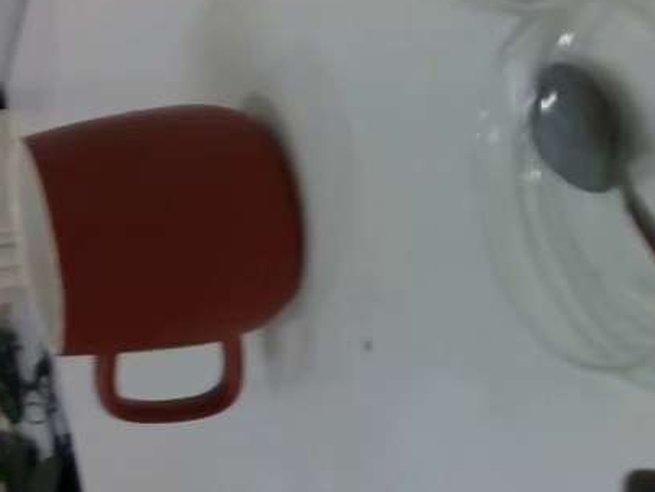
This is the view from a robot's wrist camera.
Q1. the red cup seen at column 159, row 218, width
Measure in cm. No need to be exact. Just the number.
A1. 11

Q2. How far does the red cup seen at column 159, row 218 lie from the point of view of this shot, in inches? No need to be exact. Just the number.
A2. 13

